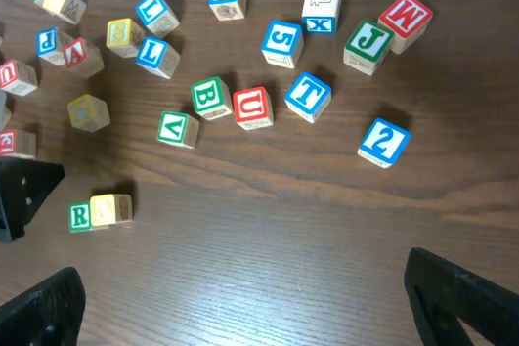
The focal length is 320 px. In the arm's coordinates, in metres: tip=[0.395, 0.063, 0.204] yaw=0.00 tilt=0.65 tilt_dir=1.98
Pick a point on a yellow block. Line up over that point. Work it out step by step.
Yellow block: pixel (117, 32)
Where the gripper would land: (299, 241)
Offset right in the image ≈ -0.186 m
Offset up in the image ≈ 0.219 m
Image right, in the arm's axes = (cos(yaw), sin(yaw)) = (cos(0.00), sin(0.00)) = (1.000, 0.000)
Image up, in the arm's axes = (-sin(yaw), cos(yaw)) = (0.000, 1.000)
Move = offset right × image right + offset up × image up = -0.186 × (1.000, 0.000) + 0.219 × (0.000, 1.000) = (-0.186, 0.219) m
Target = tip + move = (0.395, 0.063) + (-0.186, 0.219) = (0.209, 0.282) m
Distance to move = √((-0.186)² + 0.219²) = 0.287 m
Lined up before the move (within 0.02 m)? 0.287 ≥ 0.02, so no
